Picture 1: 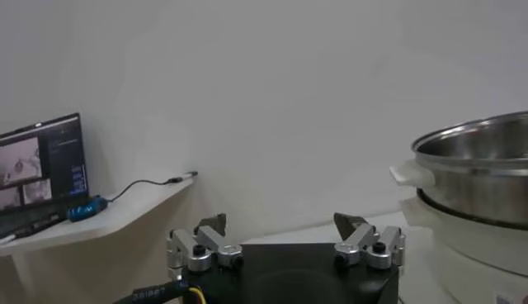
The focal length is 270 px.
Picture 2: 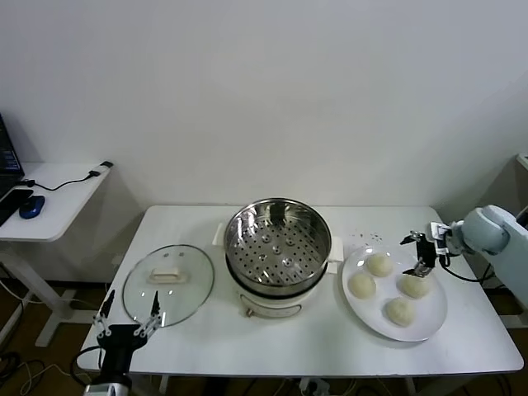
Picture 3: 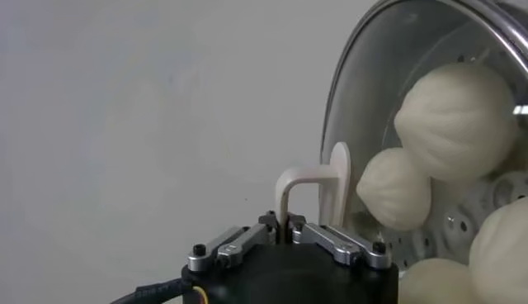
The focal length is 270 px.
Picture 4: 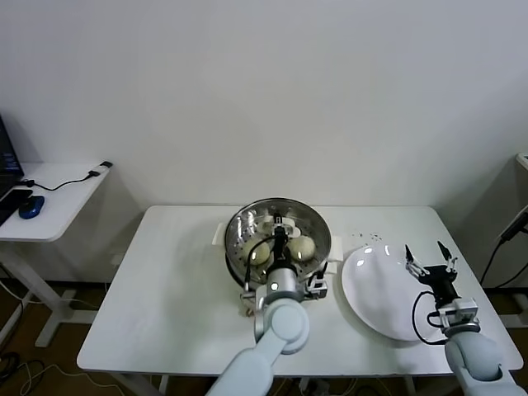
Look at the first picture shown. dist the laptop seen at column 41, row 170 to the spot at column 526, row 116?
113.6 centimetres
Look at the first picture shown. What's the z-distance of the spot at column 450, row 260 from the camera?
35.6 centimetres
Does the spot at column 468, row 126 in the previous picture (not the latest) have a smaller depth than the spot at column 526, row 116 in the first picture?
Yes
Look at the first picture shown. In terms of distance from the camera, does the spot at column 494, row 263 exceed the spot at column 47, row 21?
No
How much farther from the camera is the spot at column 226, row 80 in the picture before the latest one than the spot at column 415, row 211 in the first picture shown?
10.7 centimetres
